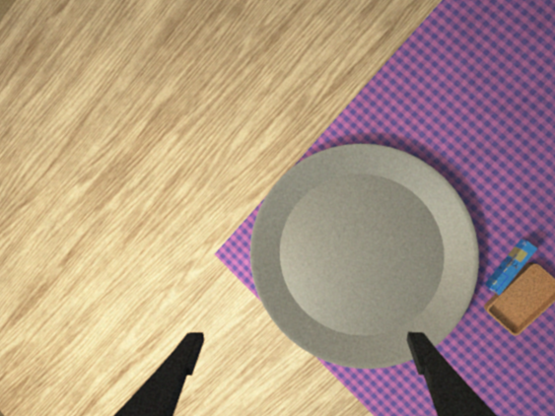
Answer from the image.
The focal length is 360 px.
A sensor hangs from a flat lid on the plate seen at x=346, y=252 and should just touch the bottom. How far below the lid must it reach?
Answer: 15 mm
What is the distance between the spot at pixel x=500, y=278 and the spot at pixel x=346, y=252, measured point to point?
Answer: 173 mm
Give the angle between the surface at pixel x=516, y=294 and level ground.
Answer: 0 deg
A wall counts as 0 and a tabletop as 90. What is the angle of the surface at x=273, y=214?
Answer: 66 deg
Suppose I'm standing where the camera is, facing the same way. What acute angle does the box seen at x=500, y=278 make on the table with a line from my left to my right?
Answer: 55 deg
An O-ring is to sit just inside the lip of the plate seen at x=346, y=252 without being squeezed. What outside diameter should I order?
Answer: 265 mm
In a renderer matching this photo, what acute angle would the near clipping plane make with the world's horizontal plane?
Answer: 16 deg
